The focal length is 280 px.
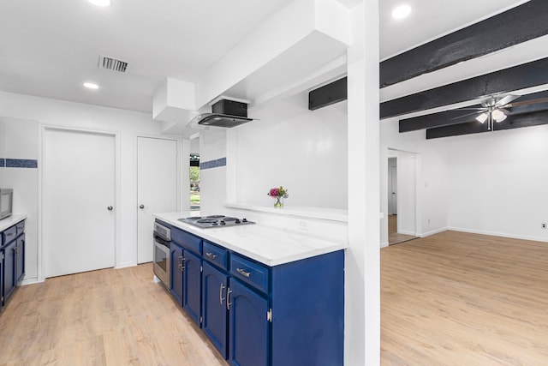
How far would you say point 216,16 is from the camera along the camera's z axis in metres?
1.98

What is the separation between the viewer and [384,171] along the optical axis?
6242 millimetres

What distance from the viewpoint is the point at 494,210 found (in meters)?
6.65

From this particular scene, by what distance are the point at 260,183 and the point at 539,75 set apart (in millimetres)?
3457

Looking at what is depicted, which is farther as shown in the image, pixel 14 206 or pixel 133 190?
pixel 133 190

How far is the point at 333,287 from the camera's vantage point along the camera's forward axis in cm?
173

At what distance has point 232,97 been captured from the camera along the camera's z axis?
9.04 feet

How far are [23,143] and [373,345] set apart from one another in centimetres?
451

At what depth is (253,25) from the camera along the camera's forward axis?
6.82 ft

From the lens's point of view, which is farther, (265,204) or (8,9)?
(265,204)

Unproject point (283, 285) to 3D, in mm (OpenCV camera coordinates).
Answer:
(54, 555, 1500)

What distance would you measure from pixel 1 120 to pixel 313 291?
4.24 m

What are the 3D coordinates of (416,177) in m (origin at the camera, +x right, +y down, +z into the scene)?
(3.37, -0.12, 6.50)

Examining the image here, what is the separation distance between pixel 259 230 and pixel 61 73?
2706 mm

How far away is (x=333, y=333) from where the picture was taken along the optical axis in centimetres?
173

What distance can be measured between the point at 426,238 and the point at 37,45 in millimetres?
7219

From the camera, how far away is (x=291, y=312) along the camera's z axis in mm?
1523

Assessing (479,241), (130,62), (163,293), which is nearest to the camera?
(130,62)

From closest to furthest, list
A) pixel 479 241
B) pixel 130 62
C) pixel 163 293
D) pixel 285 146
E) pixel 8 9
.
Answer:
pixel 8 9, pixel 130 62, pixel 163 293, pixel 285 146, pixel 479 241

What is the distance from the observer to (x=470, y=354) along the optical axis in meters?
2.08

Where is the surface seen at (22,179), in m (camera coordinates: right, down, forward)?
(-3.21, -0.04, 3.51)

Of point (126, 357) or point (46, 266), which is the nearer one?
point (126, 357)

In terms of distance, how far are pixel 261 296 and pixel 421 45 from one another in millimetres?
2772
